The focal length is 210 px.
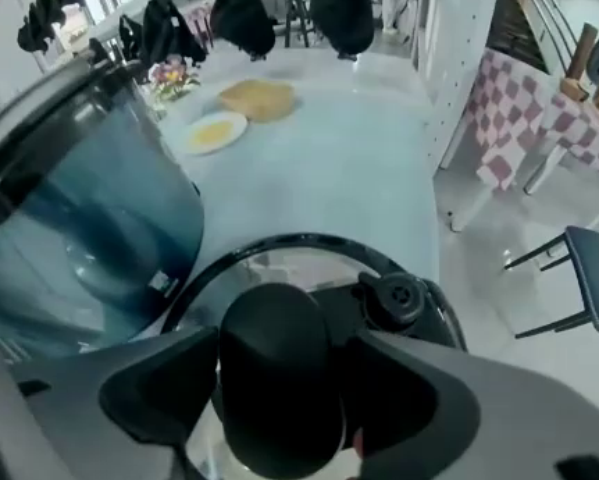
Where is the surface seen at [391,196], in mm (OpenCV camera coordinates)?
(123, -57, 265)

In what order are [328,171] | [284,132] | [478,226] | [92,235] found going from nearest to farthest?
[92,235], [328,171], [284,132], [478,226]

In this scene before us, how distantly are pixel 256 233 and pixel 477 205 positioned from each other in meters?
1.021

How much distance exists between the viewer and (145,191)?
0.453ft

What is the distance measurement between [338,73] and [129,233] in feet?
2.557

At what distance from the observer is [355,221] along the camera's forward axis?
0.813ft

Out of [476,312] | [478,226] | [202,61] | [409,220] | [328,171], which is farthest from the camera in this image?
[478,226]

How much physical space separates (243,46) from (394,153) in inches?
20.29

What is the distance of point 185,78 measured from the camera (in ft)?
1.103

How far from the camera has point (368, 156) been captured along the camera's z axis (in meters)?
0.310

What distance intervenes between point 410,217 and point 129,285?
303 mm

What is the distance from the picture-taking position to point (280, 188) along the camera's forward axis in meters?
0.284

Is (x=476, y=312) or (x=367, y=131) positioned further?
(x=476, y=312)

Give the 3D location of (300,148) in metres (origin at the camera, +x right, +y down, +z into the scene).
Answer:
(0.003, -0.153, 0.331)

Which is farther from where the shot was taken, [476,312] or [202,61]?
[476,312]

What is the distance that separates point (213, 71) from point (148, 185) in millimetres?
894

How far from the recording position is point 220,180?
0.302 metres

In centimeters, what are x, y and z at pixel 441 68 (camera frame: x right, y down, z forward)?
(62.4, -72.5, 65.1)

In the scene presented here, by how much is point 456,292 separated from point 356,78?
96.2 centimetres

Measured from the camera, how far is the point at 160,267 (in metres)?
0.162

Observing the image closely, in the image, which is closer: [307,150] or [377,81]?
[307,150]

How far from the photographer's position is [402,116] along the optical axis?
37.1 cm

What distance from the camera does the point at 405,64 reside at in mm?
695
